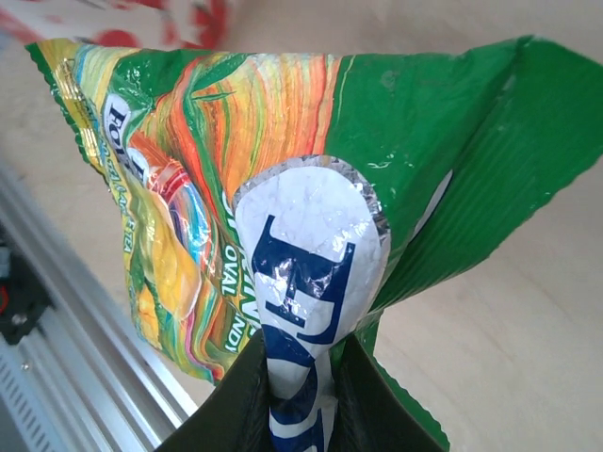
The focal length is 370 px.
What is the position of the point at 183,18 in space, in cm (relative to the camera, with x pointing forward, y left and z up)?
(29.2, 9.2, 16.3)

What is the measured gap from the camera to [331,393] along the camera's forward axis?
0.076m

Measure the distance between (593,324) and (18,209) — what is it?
582 mm

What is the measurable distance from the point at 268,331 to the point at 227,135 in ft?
0.137

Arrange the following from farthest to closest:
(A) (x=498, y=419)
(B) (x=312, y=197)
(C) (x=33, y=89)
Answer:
1. (C) (x=33, y=89)
2. (A) (x=498, y=419)
3. (B) (x=312, y=197)

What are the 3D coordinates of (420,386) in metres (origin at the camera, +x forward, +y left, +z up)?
(0.249, -0.082, -0.110)

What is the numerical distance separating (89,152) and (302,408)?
12.6cm

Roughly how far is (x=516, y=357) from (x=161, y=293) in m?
0.217

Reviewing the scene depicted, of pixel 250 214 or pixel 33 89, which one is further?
pixel 33 89

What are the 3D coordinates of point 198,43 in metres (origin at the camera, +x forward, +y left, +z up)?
(0.318, 0.087, 0.155)

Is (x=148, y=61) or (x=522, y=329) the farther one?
(x=522, y=329)

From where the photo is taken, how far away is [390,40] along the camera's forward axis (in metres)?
0.300

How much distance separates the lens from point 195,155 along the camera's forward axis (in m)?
0.090

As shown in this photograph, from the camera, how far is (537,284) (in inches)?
9.16

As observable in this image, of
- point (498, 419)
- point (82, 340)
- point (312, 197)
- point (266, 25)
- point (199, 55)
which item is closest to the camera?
point (312, 197)

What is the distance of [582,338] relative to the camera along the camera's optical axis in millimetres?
219

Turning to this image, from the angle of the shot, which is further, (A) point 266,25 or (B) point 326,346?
(A) point 266,25

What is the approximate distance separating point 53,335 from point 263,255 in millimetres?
434

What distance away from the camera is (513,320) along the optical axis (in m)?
0.234

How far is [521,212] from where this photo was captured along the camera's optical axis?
0.245 ft

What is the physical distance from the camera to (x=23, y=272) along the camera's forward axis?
42.1cm

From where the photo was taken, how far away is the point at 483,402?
23.3 cm

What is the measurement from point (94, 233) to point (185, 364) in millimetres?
319
